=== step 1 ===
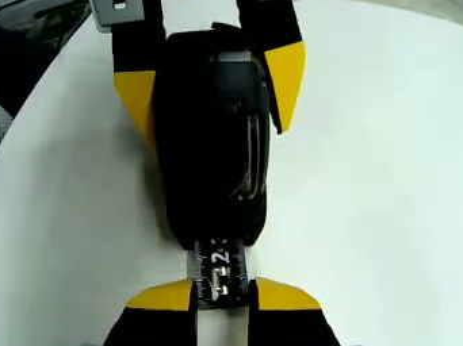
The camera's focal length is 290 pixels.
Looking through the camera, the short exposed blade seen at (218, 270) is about 0.12 meters away.
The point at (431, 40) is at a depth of 0.32 meters.
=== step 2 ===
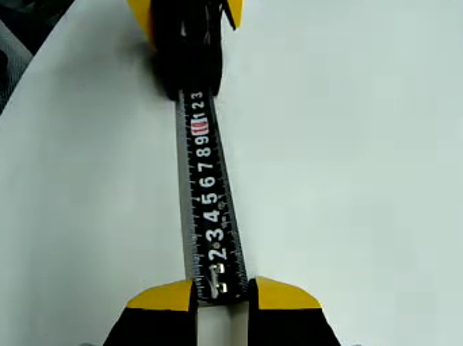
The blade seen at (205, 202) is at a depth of 0.15 meters.
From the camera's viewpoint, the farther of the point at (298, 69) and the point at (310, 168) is the point at (298, 69).
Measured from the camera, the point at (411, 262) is 0.13 meters away.
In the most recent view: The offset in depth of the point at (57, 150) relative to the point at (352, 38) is -0.08 meters.
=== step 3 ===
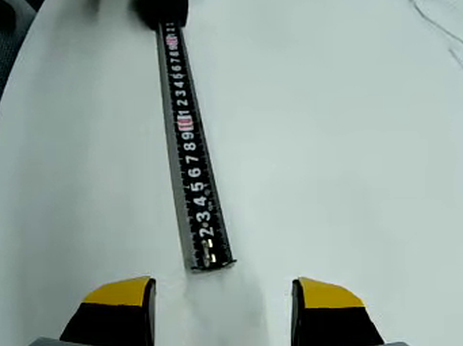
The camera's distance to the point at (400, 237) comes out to 0.18 meters.
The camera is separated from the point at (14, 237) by 0.16 meters.
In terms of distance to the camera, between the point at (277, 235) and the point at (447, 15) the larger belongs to the point at (447, 15).
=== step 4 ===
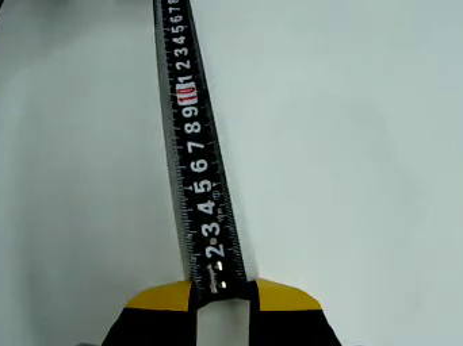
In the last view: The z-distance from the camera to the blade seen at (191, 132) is 0.13 meters.
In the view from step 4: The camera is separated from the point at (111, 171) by 0.14 meters.
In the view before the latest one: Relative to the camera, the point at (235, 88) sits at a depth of 0.23 meters.
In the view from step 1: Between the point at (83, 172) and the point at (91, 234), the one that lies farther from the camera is the point at (83, 172).
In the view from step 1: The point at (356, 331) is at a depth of 0.11 meters.
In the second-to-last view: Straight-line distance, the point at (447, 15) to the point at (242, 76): 0.47 meters.
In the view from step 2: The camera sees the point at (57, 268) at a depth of 0.13 meters.
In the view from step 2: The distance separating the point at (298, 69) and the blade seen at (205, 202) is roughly 0.14 meters.
